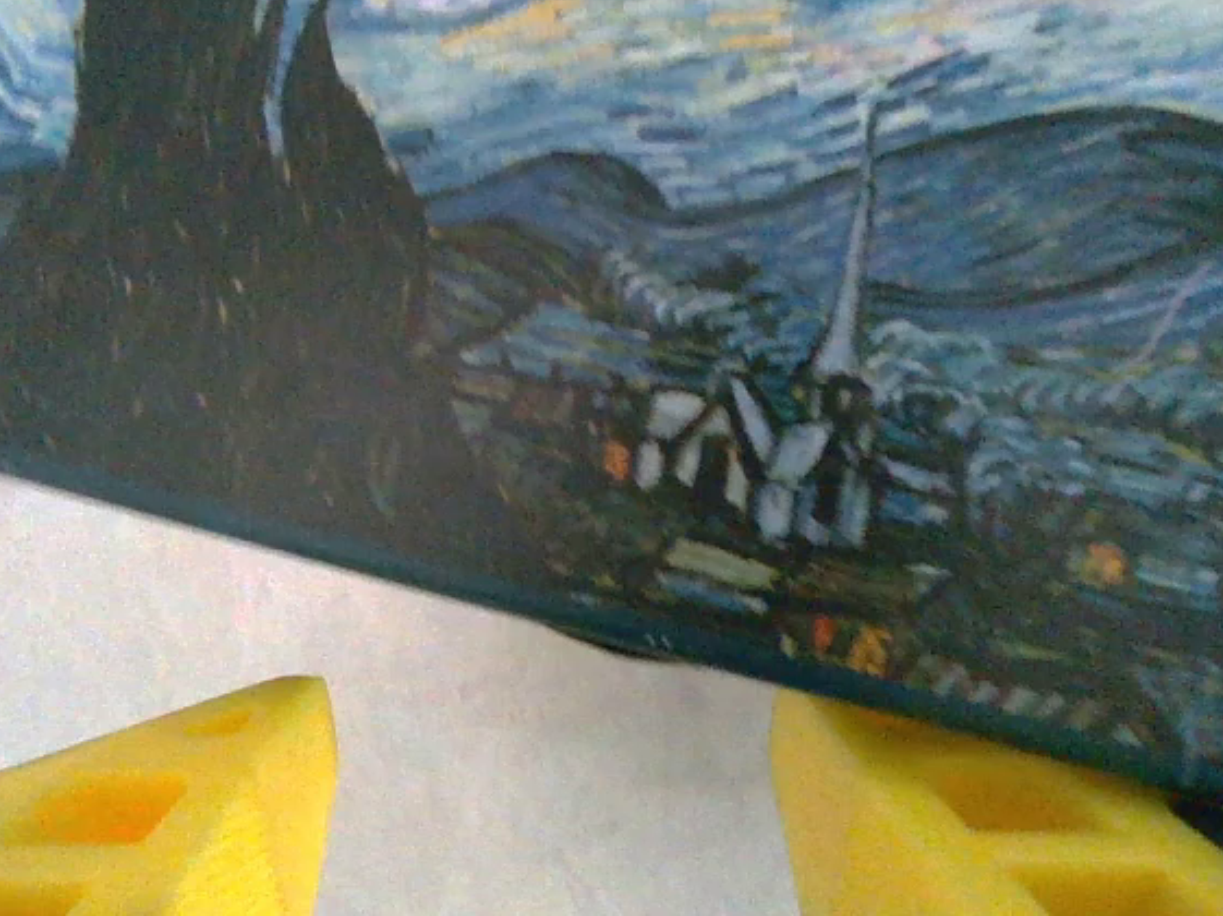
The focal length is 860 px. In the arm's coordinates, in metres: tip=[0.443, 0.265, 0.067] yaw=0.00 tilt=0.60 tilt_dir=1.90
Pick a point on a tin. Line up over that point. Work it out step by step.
Tin: pixel (611, 197)
Spot straight below the gripper: (612, 637)
Error right in the image ~ 0.012 m
Error up in the image ~ 0.046 m
Image right, in the arm's axes = (cos(yaw), sin(yaw)) = (cos(0.00), sin(0.00)) = (1.000, 0.000)
Image up, in the arm's axes = (-sin(yaw), cos(yaw)) = (0.000, 1.000)
Move = error right * image right + error up * image up = 0.012 * (1.000, 0.000) + 0.046 * (0.000, 1.000) = (0.012, 0.046) m
Target = tip + move = (0.443, 0.265) + (0.012, 0.046) = (0.455, 0.311) m
Distance to move = sqrt(0.012**2 + 0.046**2) = 0.048 m
Already lined up (within 0.02 m)? 0.048 >= 0.02, so no
